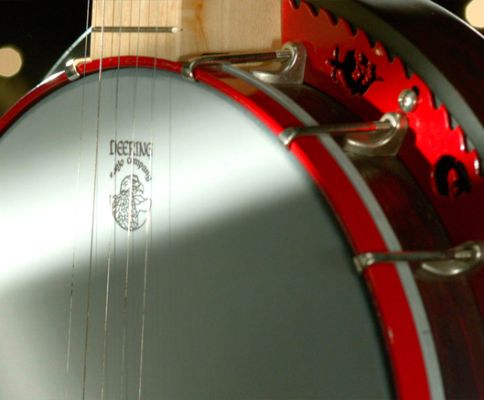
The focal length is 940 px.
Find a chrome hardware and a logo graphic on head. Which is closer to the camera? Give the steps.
Chrome hardware: at (366, 145), depth ≈ 43.8 cm
Logo graphic on head: at (131, 206), depth ≈ 50.0 cm
Comparison: 43.8 < 50.0
Answer: chrome hardware
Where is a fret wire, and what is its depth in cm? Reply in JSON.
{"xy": [138, 29], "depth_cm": 52.0}
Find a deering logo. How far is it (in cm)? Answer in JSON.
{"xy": [131, 184], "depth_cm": 50.0}
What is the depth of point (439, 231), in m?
0.445
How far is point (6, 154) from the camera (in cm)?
55.4
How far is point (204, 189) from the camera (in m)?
0.469
